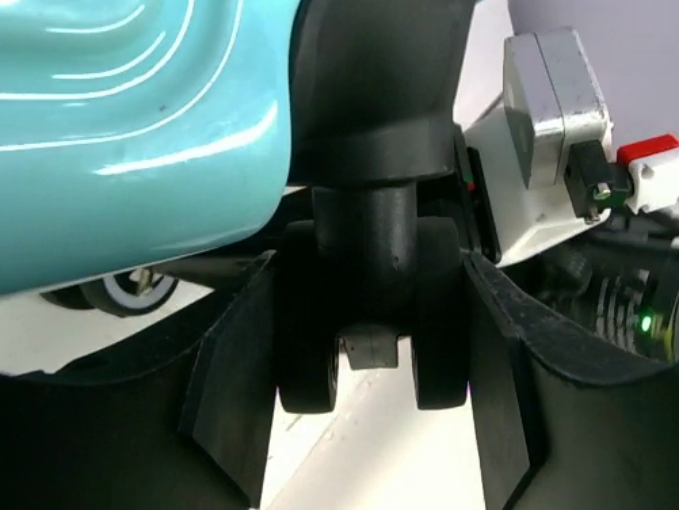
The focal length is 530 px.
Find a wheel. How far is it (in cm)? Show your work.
Position in the image: (138, 292)
Endpoints: (88, 303), (178, 283)
Span in pixels = √((178 - 88)² + (303 - 283)²) = 92 px
Actual span ≈ 4.8 cm
Depth = focal length × actual span / span in pixels = 530 × 4.8 / 92 = 27.7 cm
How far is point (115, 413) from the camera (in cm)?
6.6
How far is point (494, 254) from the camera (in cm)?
19.7
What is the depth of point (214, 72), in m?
0.092
